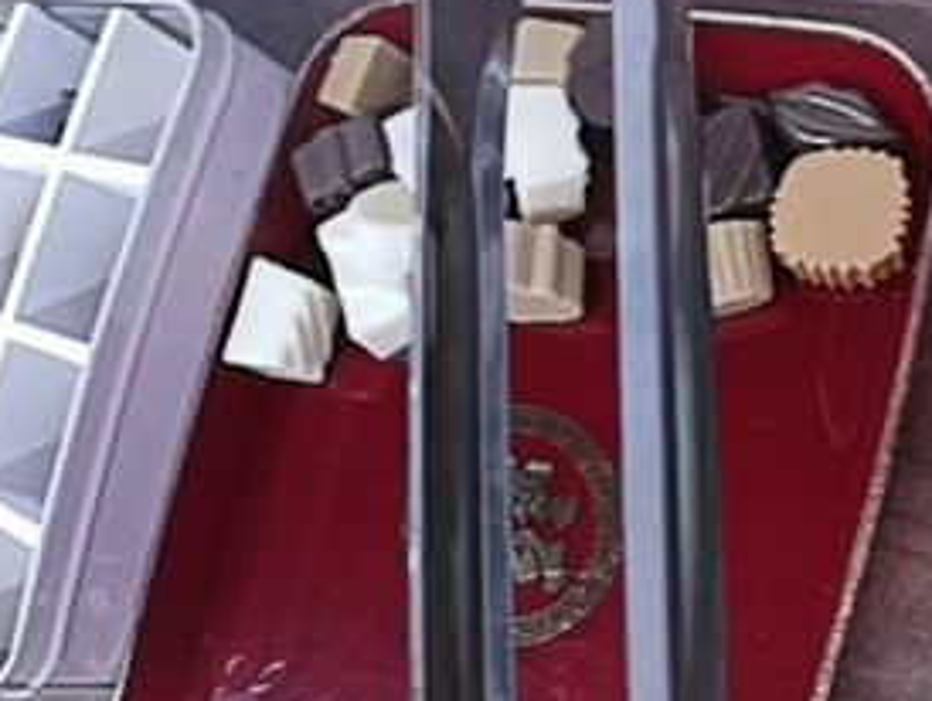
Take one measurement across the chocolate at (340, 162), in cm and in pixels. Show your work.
Physical size ~ 2.5 cm
Edges: (300, 189), (383, 134)
Size in the image = sqrt((383 - 300)**2 + (189 - 134)**2) = 100 px
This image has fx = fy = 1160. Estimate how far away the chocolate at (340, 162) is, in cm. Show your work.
Distance = focal length * physical size / size in the image = 1160 * 2.5 / 100 = 29.0 cm
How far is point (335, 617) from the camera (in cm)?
27.0
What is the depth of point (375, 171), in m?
0.277
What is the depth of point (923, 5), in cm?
25.4
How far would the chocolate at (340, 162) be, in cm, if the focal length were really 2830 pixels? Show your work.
Distance = focal length * physical size / size in the image = 2830 * 2.5 / 100 = 70.8 cm
